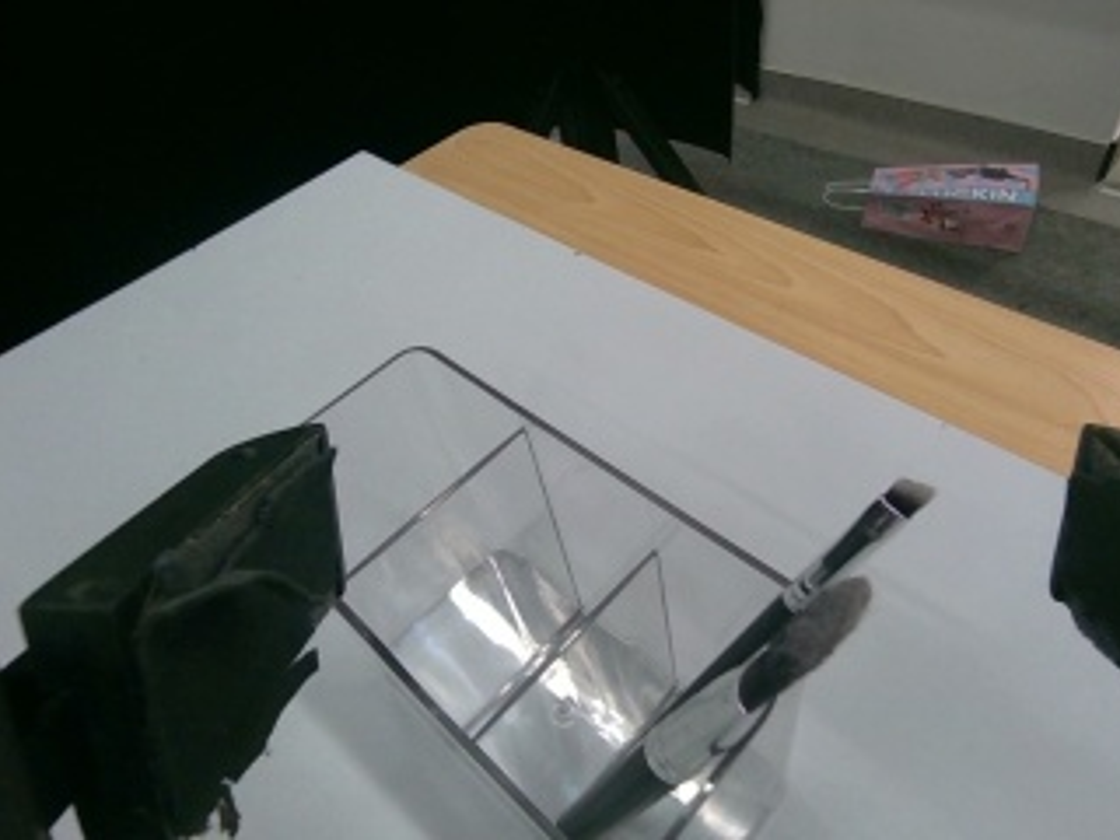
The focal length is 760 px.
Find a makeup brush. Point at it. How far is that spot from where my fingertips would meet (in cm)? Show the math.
Where the fingertips would meet: pixel (680, 477), depth ≈ 11.2 cm
Makeup brush: pixel (708, 726), depth ≈ 13.2 cm
Ahead = object depth − fingertip depth = 13.2 − 11.2 = 2.0 cm
Right of the fingertips ≈ 0.7 cm
Down from the fingertips ≈ 4.5 cm
Straight-line distance = √(ahead² + right² + down²) = √(2.0² + 0.7² + 4.5²) = 5.0 cm
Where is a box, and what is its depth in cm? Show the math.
Pixel: (964, 204)
Opposite edges: (950, 166), (950, 239)
Apparent size = 239 − 166 = 73 px
Physical size ≈ 13.1 cm
Distance from the camera = focal length × physical size / apparent size = 760 × 13.1 / 73 = 136.4 cm
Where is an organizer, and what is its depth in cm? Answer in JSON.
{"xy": [547, 600], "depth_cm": 23.4}
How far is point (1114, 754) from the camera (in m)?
0.209
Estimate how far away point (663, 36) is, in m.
1.315
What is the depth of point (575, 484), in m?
0.186
